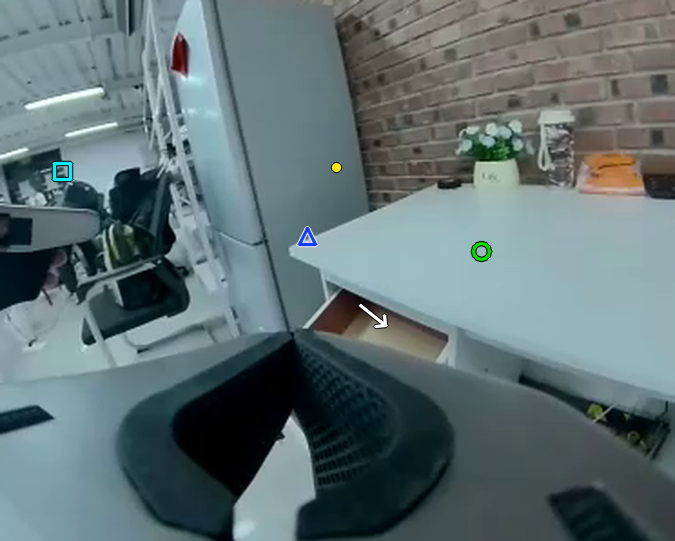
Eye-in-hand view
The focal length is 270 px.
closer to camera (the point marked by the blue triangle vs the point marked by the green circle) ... point marked by the green circle
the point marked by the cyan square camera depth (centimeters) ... 247.2
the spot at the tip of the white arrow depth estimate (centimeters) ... 64.1
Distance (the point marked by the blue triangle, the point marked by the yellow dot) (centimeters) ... 27.8
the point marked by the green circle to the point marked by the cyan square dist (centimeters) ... 458.1
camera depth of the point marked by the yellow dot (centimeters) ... 96.0
